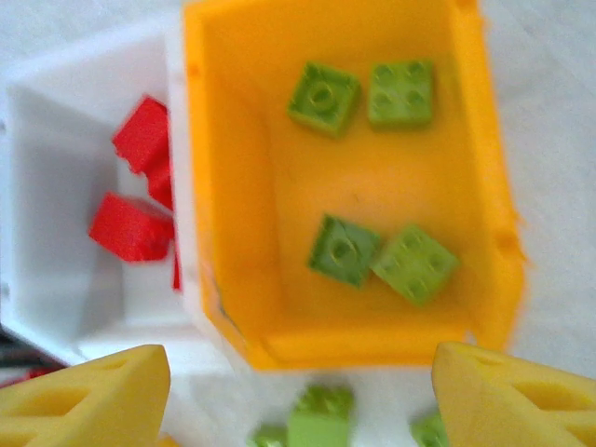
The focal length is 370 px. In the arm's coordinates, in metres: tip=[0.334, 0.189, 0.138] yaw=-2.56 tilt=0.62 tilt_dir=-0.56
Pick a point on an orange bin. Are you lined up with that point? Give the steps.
Orange bin: at (224, 186)
Spot straight below the gripper: (356, 308)
Error right in the image ≈ -0.051 m
Error up in the image ≈ 0.060 m
Image right, in the arm's axes = (cos(yaw), sin(yaw)) = (cos(-2.56), sin(-2.56)) = (-0.836, -0.549)
Image up, in the arm's axes = (-sin(yaw), cos(yaw)) = (0.549, -0.836)
Move = error right × image right + error up × image up = -0.051 × (-0.836, -0.549) + 0.060 × (0.549, -0.836) = (0.076, -0.022) m
Goal = tip + move = (0.334, 0.189) + (0.076, -0.022) = (0.410, 0.167) m
Distance to move = √(0.076² + (-0.022)²) = 0.079 m
Lined up (within 0.02 m)? 0.079 ≥ 0.02, so no
